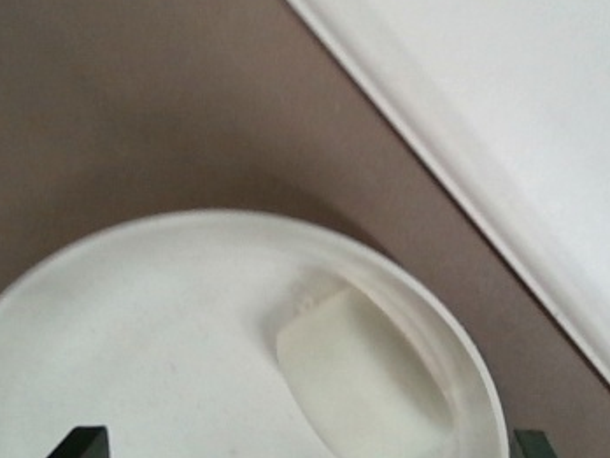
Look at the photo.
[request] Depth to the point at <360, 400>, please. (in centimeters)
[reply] 22.9 centimeters
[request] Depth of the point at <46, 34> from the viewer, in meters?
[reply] 0.225 meters
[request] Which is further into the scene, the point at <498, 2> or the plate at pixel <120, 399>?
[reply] the plate at pixel <120, 399>
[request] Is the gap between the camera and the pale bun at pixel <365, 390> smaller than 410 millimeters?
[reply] yes
